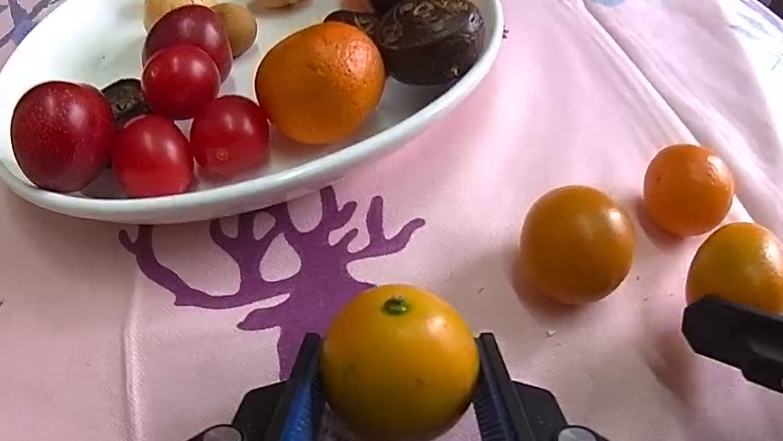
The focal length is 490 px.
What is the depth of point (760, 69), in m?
0.238
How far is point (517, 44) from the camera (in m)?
0.245
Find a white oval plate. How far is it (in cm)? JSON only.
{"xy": [246, 204], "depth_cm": 14.0}
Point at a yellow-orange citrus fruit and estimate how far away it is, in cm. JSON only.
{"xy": [399, 377], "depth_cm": 9.6}
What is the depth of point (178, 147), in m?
0.151
